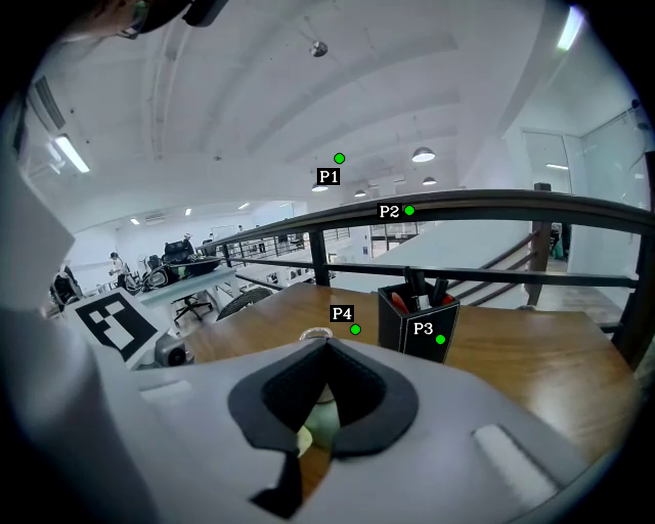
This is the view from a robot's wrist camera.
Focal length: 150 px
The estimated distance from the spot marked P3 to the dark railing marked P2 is 0.36 m.
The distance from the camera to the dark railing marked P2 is 0.41 m.
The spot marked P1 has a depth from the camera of 4.61 m.
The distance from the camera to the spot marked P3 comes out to 0.17 m.
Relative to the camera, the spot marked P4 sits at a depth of 0.34 m.
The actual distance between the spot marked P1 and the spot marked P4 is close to 5.63 m.
